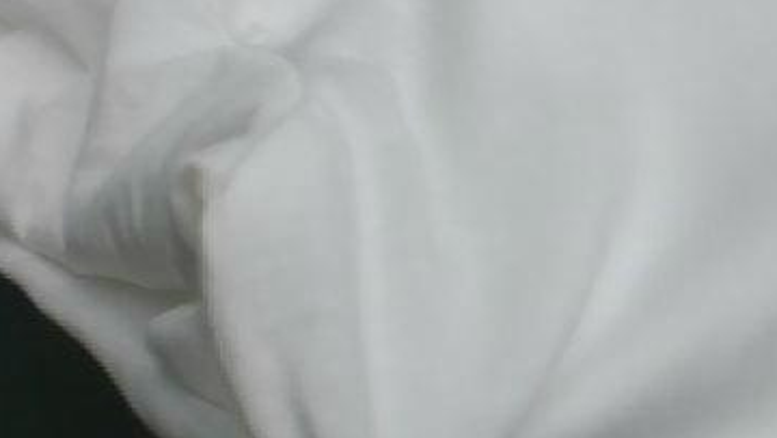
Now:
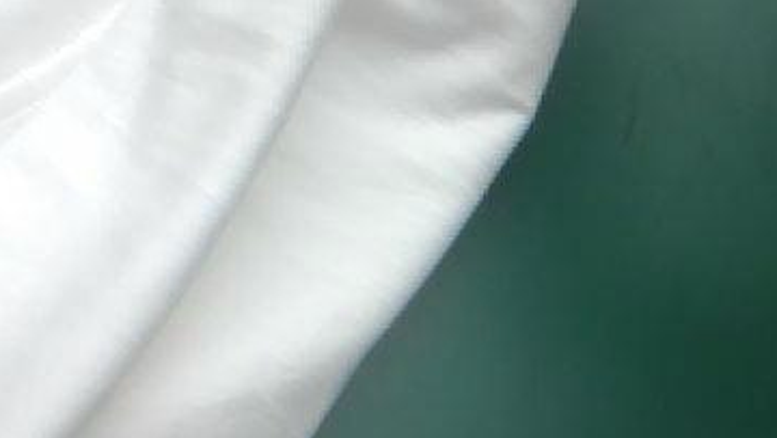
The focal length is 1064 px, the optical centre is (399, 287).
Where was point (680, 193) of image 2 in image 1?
out of view
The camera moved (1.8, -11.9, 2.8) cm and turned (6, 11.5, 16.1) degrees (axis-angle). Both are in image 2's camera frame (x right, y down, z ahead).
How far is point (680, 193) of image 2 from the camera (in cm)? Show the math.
Same point in image 1: out of view, so can't triangulate
Depth by eye ≈ 30.5 cm
